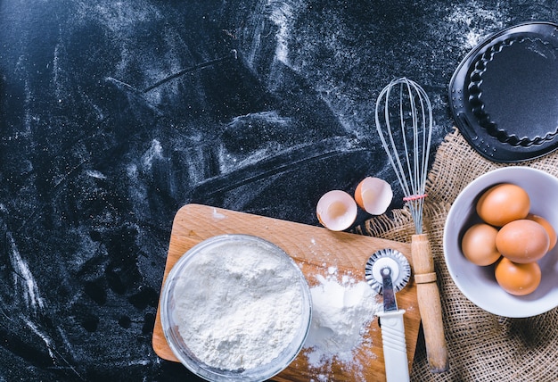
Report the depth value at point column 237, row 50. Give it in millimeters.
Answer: Somewhere near 908 mm.
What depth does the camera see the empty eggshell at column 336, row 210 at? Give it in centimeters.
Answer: The empty eggshell at column 336, row 210 sits about 86.9 cm away.
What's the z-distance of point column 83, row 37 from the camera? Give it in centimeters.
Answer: 91.4 cm.
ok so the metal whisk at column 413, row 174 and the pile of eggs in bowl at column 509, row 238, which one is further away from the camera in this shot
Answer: The metal whisk, by depth.
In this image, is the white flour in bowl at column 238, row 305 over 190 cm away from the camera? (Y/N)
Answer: N
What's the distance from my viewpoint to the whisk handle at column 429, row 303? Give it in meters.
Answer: Roughly 0.814 m.
